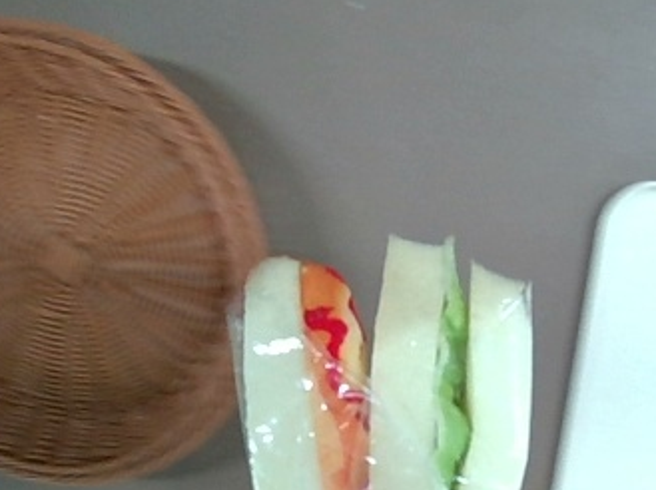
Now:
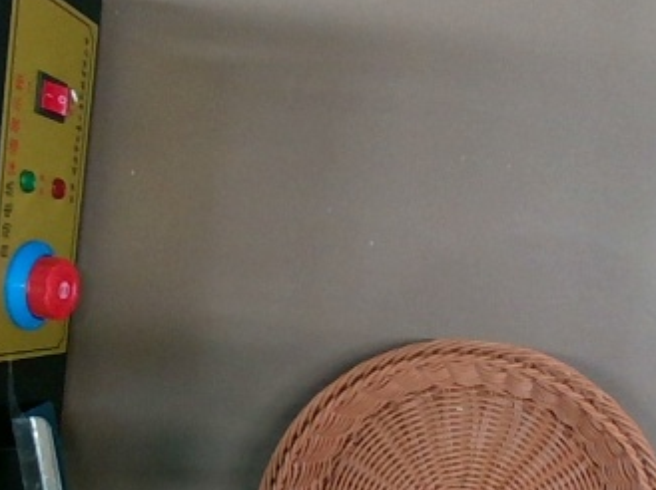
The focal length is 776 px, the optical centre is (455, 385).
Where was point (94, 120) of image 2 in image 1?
out of view
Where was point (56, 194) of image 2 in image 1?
out of view
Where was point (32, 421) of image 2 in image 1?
out of view
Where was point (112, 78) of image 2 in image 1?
out of view
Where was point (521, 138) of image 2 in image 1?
out of view
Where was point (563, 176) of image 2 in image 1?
out of view
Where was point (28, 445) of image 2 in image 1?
out of view
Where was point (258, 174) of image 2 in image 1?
out of view
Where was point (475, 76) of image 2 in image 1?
out of view
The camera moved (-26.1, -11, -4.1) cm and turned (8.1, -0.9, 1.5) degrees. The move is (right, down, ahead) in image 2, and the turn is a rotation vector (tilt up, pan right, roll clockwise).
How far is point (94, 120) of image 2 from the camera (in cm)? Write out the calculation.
Same point in image 1: out of view, so can't triangulate
Depth ≈ 55.6 cm
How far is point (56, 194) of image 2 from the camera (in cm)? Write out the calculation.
Same point in image 1: out of view, so can't triangulate
Depth ≈ 51.3 cm
